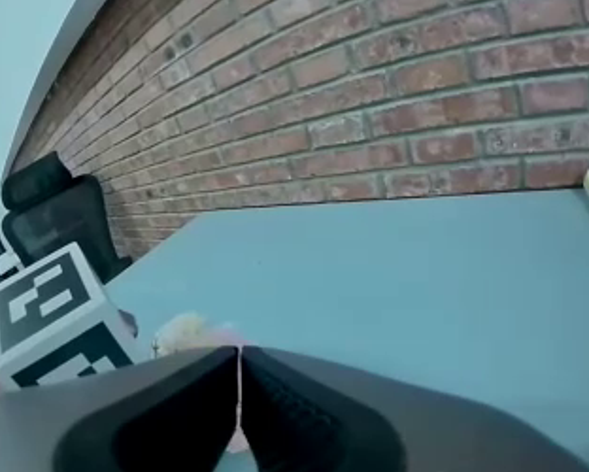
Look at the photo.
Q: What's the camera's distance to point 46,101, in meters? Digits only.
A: 0.991
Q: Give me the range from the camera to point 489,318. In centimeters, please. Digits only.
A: 26.2
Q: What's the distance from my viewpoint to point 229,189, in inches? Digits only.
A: 28.8
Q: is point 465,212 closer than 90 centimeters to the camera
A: yes
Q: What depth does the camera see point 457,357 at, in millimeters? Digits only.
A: 241
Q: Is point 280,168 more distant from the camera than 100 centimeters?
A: no
